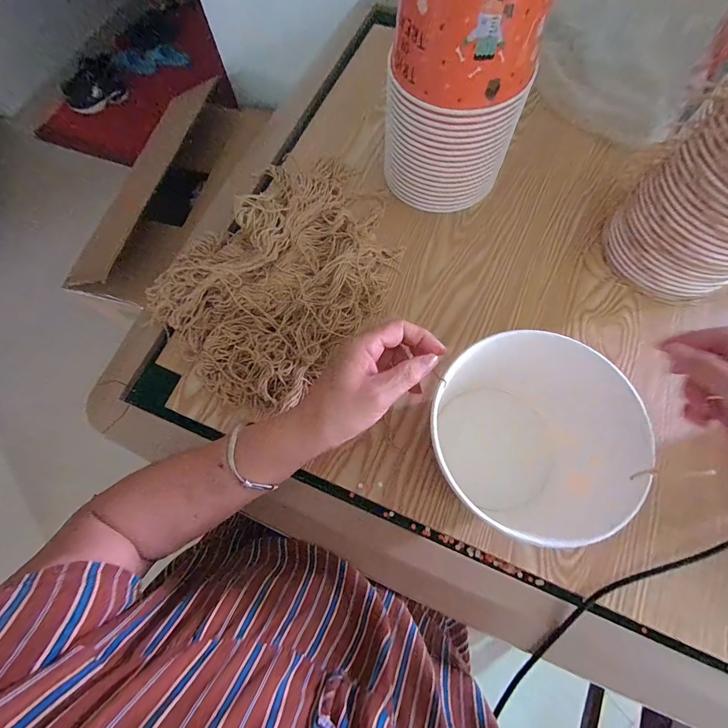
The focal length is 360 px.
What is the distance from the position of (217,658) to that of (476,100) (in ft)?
1.725

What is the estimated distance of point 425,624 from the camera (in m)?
0.411

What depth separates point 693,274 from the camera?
1.322 feet

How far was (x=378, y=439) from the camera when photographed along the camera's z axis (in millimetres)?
406

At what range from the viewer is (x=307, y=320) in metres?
0.417

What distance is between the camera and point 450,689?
338 millimetres

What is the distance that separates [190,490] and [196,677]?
0.421 ft

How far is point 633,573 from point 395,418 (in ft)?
0.908

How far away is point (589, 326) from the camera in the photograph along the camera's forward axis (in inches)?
17.46

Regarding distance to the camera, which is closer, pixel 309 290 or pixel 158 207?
pixel 309 290

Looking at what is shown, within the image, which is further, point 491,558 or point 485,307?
point 485,307

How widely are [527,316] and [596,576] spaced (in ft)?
0.947

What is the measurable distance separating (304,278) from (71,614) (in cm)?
33.7

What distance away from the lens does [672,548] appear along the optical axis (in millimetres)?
360

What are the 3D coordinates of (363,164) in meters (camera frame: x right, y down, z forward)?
(-0.001, -0.300, 0.537)

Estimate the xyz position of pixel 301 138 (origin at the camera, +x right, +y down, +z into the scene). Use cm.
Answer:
(-9.6, -34.9, 55.2)

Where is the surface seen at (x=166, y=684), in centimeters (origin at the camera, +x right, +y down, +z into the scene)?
(-11.5, 18.6, 20.7)

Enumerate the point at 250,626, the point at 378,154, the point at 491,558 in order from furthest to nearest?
the point at 378,154 > the point at 491,558 > the point at 250,626

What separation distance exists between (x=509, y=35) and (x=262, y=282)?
0.337 m

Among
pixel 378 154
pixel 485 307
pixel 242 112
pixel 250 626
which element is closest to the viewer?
pixel 250 626

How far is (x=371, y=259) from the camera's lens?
441 mm

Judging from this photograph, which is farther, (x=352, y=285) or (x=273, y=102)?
(x=273, y=102)

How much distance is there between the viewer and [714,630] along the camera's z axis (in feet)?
1.113
